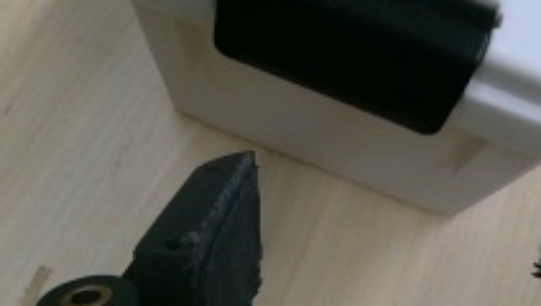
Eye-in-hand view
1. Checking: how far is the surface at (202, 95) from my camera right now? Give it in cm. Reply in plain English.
From where the picture was taken, the surface at (202, 95) is about 24.2 centimeters away.
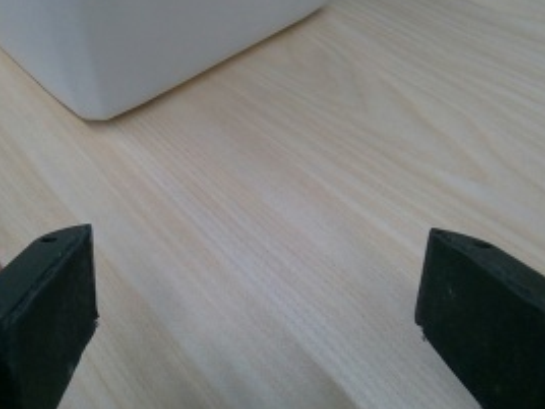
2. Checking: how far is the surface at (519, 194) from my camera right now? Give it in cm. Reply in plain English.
From where the picture was taken, the surface at (519, 194) is about 18.8 centimeters away.
